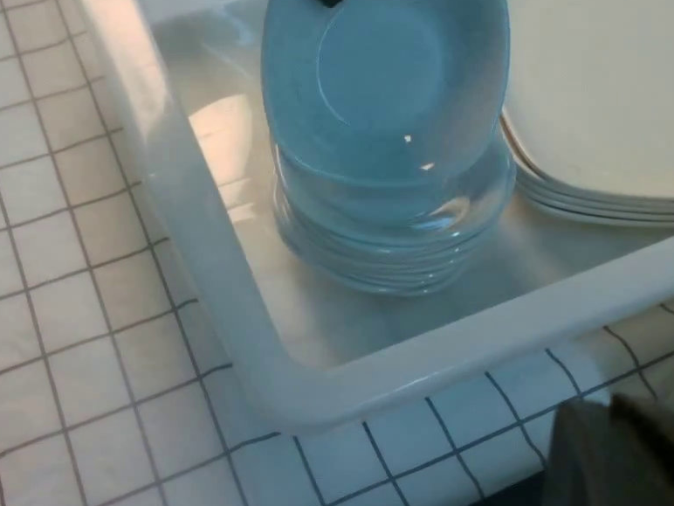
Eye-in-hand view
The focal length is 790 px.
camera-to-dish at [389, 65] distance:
14 inches
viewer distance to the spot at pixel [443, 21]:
14 inches
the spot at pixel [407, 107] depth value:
14 inches
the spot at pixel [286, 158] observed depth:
15 inches
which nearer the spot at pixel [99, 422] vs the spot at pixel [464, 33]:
the spot at pixel [464, 33]
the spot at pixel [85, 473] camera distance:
17 inches
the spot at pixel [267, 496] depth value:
17 inches
